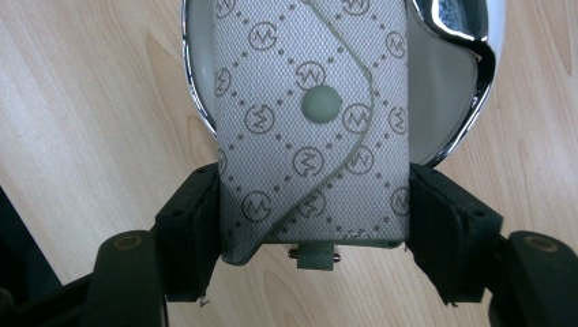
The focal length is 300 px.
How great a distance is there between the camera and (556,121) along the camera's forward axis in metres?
0.229

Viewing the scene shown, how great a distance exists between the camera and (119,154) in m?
0.198

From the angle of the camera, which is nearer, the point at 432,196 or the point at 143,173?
the point at 432,196

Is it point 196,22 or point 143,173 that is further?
point 143,173

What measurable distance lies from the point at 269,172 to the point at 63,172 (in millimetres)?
182

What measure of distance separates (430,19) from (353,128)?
0.044 metres

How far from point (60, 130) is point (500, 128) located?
1.031ft

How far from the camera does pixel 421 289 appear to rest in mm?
240

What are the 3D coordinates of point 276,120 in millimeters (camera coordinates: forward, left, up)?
(82, 3, 12)

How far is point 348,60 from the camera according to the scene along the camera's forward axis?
0.264 feet

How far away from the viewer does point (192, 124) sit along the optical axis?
201 millimetres

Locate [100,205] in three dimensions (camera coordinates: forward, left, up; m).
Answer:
(0.201, 0.128, -0.028)

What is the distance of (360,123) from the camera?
81mm

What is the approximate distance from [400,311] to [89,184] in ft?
0.832

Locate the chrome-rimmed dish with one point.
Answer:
(476, 87)

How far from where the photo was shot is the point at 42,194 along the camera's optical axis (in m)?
0.195

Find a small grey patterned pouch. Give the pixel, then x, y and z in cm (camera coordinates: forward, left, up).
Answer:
[310,128], at (8.1, -0.6, 1.0)

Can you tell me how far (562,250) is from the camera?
0.063m

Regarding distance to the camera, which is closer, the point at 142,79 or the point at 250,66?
the point at 250,66
